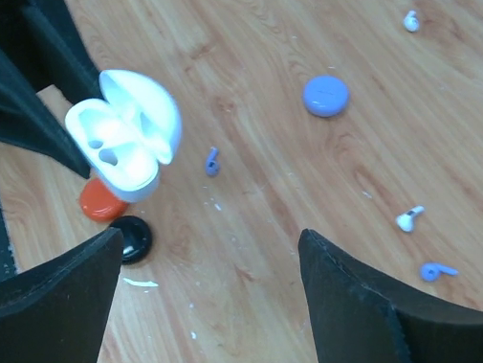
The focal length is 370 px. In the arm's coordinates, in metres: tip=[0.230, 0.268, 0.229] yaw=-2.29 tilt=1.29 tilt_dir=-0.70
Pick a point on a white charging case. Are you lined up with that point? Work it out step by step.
White charging case: at (127, 132)
Going straight down, the gripper lands at: (232, 307)
Error right in the picture ≈ -0.032 m
Error up in the picture ≈ 0.040 m
Picture right, in the arm's axes = (cos(yaw), sin(yaw)) = (cos(-2.29), sin(-2.29)) = (-0.659, -0.752)
Picture up, in the arm's axes = (-sin(yaw), cos(yaw)) = (0.752, -0.659)
Move = error right · picture right + error up · picture up = -0.032 · (-0.659, -0.752) + 0.040 · (0.752, -0.659) = (0.051, -0.002) m
Target = tip + move = (0.230, 0.268) + (0.051, -0.002) = (0.281, 0.266) m
Distance to move = √(0.051² + (-0.002)²) = 0.051 m
Lined up (within 0.02 m)? 0.051 ≥ 0.02, so no
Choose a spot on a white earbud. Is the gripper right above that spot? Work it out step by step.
White earbud: at (406, 221)
Going straight down, the gripper lands at: (232, 307)
Error right in the picture ≈ 0.167 m
Error up in the picture ≈ 0.076 m
Picture right, in the arm's axes = (cos(yaw), sin(yaw)) = (cos(-2.29), sin(-2.29)) = (-0.659, -0.752)
Picture up, in the arm's axes = (-sin(yaw), cos(yaw)) = (0.752, -0.659)
Move = error right · picture right + error up · picture up = 0.167 · (-0.659, -0.752) + 0.076 · (0.752, -0.659) = (-0.053, -0.176) m
Target = tip + move = (0.230, 0.268) + (-0.053, -0.176) = (0.177, 0.092) m
Distance to move = √((-0.053)² + (-0.176)²) = 0.184 m
Lined up (within 0.02 m)? 0.184 ≥ 0.02, so no
